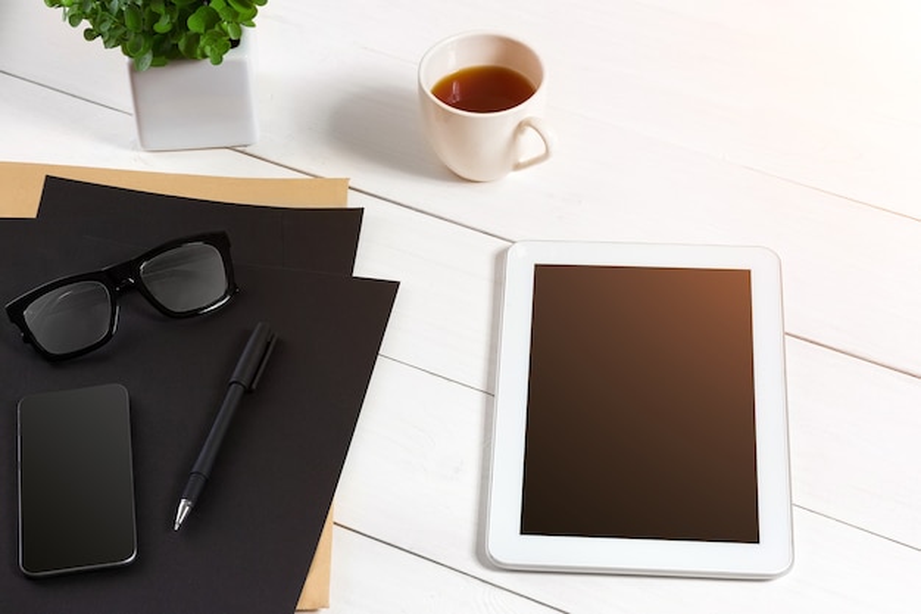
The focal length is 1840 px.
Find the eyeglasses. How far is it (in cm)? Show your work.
Position in the image: (97, 292)
Edges: (21, 327), (230, 259)
Apparent size = √((230 - 21)² + (327 - 259)²) = 220 px
Real size ≈ 14.4 cm
Depth = focal length · real size / apparent size = 1840 · 14.4 / 220 = 120.4 cm
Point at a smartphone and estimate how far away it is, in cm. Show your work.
Position in the image: (75, 480)
Edges: (72, 570), (78, 389)
Apparent size = √((78 - 72)² + (570 - 389)²) = 181 px
Real size ≈ 11.0 cm
Depth = focal length · real size / apparent size = 1840 · 11.0 / 181 = 111.8 cm
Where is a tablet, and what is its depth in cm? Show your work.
Position in the image: (642, 413)
Edges: (630, 245), (651, 572)
Apparent size = √((651 - 630)² + (572 - 245)²) = 328 px
Real size ≈ 20.8 cm
Depth = focal length · real size / apparent size = 1840 · 20.8 / 328 = 116.7 cm
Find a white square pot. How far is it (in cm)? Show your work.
Position in the image: (196, 102)
Edges: (134, 115), (252, 92)
Apparent size = √((252 - 134)² + (115 - 92)²) = 120 px
Real size ≈ 8.4 cm
Depth = focal length · real size / apparent size = 1840 · 8.4 / 120 = 128.8 cm
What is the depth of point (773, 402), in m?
1.173
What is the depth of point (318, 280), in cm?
122.7
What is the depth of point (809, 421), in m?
1.179
